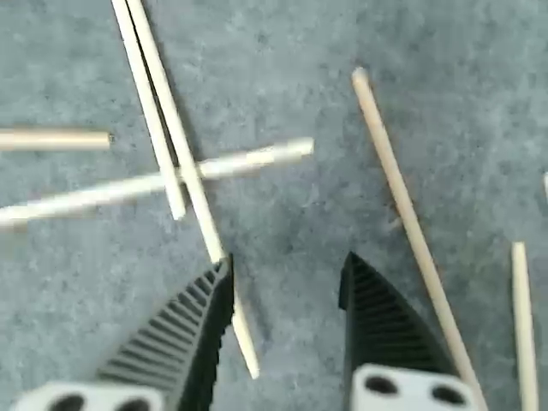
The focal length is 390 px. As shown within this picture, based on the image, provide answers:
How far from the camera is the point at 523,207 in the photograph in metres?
0.167

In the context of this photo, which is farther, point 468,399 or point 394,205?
point 394,205

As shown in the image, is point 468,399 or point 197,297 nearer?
point 468,399

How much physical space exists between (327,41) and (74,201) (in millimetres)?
133

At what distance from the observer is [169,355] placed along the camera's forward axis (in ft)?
0.280

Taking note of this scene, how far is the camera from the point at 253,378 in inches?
6.48

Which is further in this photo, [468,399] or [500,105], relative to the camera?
[500,105]

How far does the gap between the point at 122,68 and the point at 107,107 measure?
0.019 m

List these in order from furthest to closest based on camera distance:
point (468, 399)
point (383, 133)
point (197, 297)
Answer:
point (383, 133), point (197, 297), point (468, 399)

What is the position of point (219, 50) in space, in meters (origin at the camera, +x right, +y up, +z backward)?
(-0.023, 0.070, -0.173)

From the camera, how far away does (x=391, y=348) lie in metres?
0.087

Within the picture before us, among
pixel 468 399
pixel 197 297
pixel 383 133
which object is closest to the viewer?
pixel 468 399

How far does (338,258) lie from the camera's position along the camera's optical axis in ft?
0.540

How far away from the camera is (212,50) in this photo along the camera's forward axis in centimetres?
17.3

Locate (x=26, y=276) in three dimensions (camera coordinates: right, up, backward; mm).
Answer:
(-109, -31, -173)

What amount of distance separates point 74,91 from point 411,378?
0.576 feet

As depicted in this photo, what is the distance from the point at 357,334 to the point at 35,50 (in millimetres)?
184

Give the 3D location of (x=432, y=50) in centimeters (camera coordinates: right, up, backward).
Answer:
(7.1, 6.9, -17.1)

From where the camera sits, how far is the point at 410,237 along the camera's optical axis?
16.3 cm

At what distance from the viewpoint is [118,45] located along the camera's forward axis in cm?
17.5

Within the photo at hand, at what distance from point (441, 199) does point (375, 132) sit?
4.1 cm

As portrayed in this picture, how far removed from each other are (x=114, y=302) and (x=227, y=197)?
2.67 inches

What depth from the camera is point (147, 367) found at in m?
0.082
